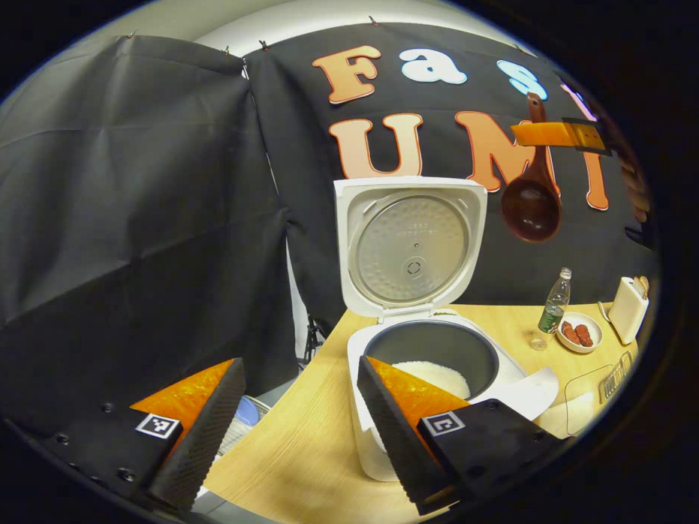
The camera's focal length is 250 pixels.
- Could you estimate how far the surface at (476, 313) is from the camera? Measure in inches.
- 25.7 in
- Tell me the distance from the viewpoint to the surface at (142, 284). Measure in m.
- 0.395 m
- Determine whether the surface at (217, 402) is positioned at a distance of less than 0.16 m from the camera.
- yep
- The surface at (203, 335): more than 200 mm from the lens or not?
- yep
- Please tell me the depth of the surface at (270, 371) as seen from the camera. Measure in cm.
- 99.7 cm
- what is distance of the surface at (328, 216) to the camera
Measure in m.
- 0.944 m
